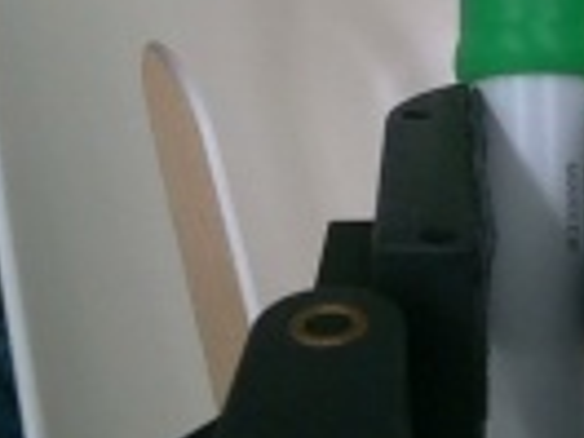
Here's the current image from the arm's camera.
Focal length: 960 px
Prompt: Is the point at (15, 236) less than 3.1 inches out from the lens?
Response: no

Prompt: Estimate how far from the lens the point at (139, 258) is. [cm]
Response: Depth: 12.4 centimetres.

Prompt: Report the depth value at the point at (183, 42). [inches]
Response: It's 6.4 inches away.

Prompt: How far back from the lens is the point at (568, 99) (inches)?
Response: I'd estimate 3.7 inches.

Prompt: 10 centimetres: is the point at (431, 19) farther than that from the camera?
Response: yes

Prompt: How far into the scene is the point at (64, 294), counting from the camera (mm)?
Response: 105 millimetres or so.

